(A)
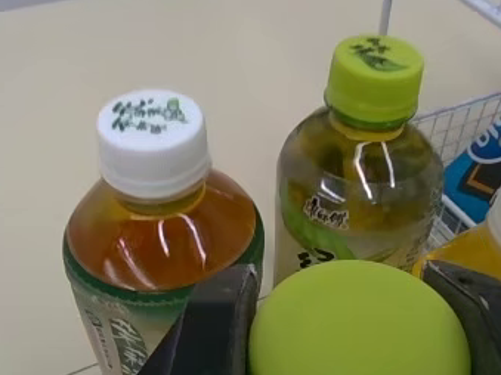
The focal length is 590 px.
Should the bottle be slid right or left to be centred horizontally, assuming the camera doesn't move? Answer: Right
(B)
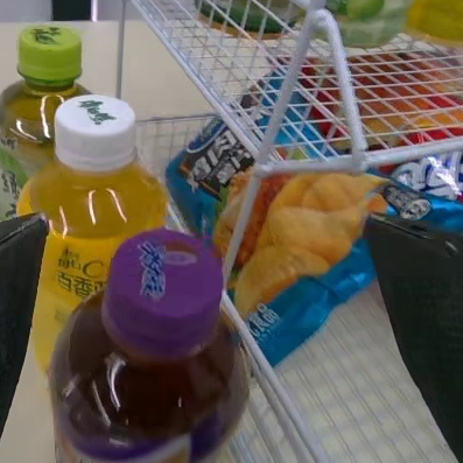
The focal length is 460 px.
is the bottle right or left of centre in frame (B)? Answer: Left
